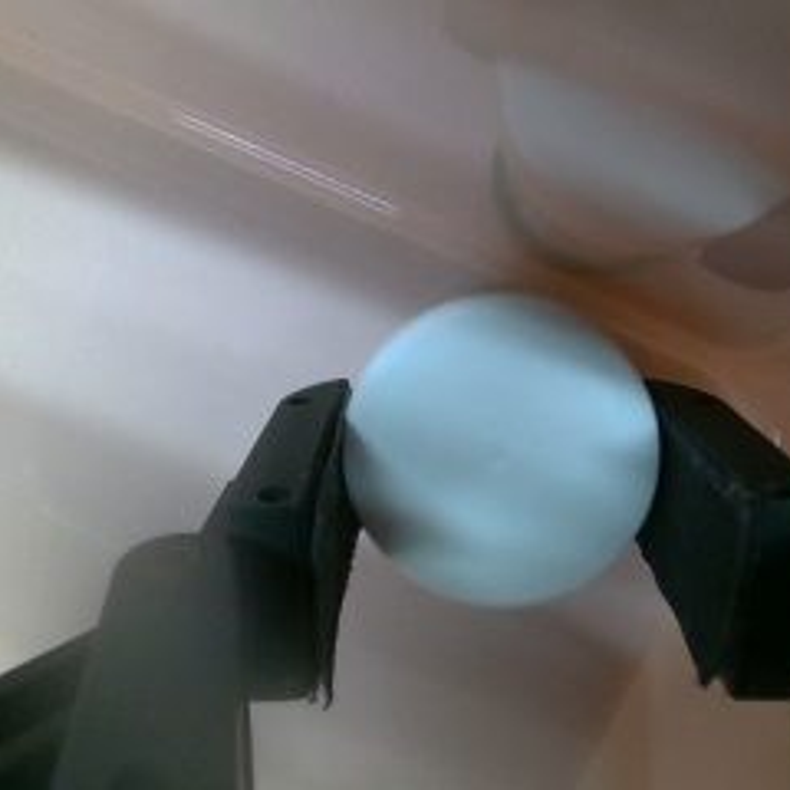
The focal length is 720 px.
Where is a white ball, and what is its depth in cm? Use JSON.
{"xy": [501, 442], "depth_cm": 8.9}
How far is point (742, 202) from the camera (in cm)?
13.5
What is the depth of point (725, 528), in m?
0.077
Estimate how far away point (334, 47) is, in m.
0.138
